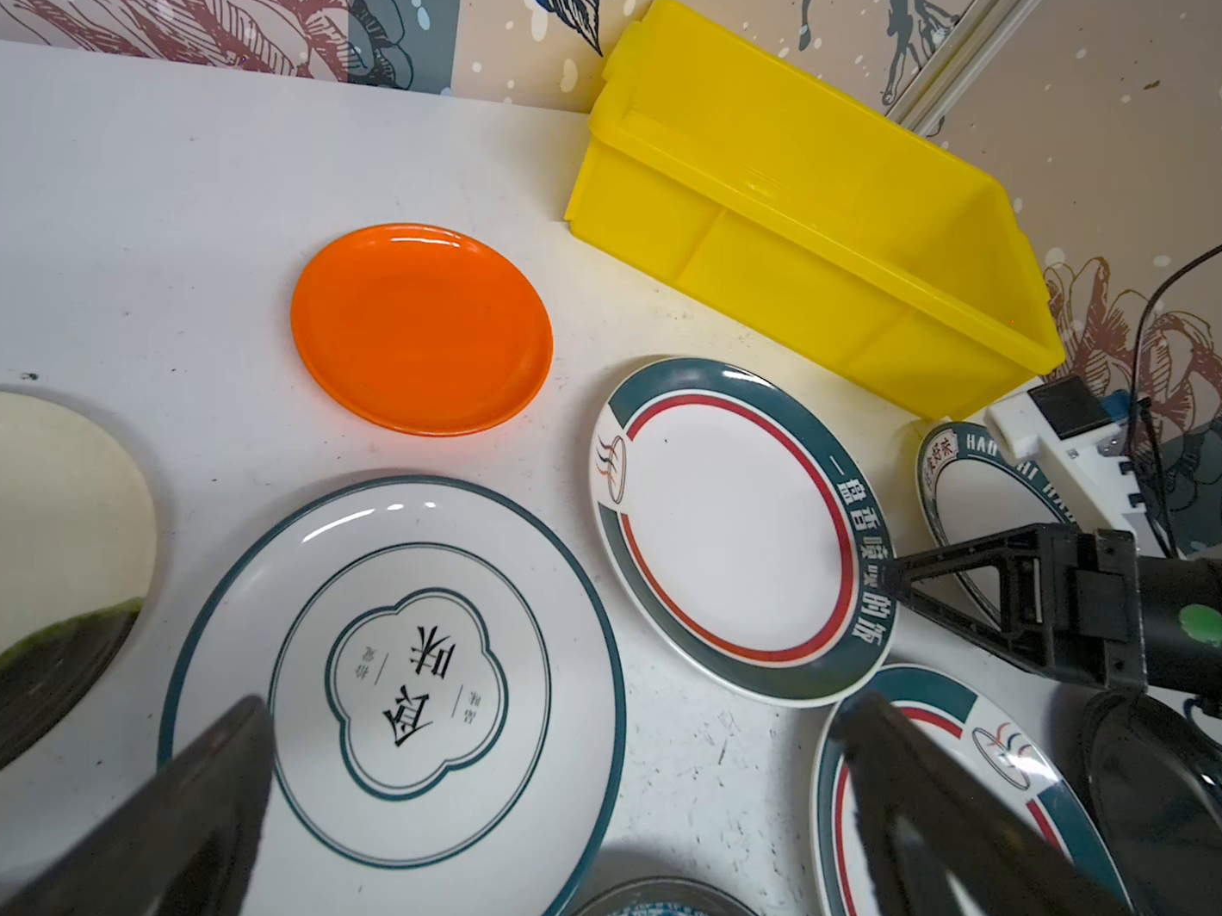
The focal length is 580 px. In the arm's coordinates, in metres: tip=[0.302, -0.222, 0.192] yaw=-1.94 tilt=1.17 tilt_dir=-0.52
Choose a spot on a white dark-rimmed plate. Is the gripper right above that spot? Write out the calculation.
White dark-rimmed plate: at (407, 620)
Going straight down, the gripper lands at: (405, 817)
Error right in the image ~ -0.011 m
Error up in the image ~ 0.070 m
Image right, in the arm's axes = (cos(yaw), sin(yaw)) = (cos(-1.94), sin(-1.94)) = (-0.361, -0.933)
Image up, in the arm's axes = (-sin(yaw), cos(yaw)) = (0.933, -0.361)
Move = error right * image right + error up * image up = -0.011 * (-0.361, -0.933) + 0.070 * (0.933, -0.361) = (0.069, -0.015) m
New position = tip + move = (0.302, -0.222) + (0.069, -0.015) = (0.371, -0.237) m
Length of the move = sqrt(0.069**2 + (-0.015)**2) = 0.071 m
Lined up (within 0.02 m)? 0.071 >= 0.02, so no
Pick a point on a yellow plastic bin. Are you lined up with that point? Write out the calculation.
Yellow plastic bin: at (890, 275)
Going straight down, the gripper lands at: (405, 817)
Error right in the image ~ 0.267 m
Error up in the image ~ 0.286 m
Image right, in the arm's axes = (cos(yaw), sin(yaw)) = (cos(-1.94), sin(-1.94)) = (-0.361, -0.933)
Image up, in the arm's axes = (-sin(yaw), cos(yaw)) = (0.933, -0.361)
Move = error right * image right + error up * image up = 0.267 * (-0.361, -0.933) + 0.286 * (0.933, -0.361) = (0.170, -0.352) m
New position = tip + move = (0.302, -0.222) + (0.170, -0.352) = (0.472, -0.574) m
Length of the move = sqrt(0.170**2 + (-0.352)**2) = 0.391 m
Lined up (within 0.02 m)? 0.391 >= 0.02, so no
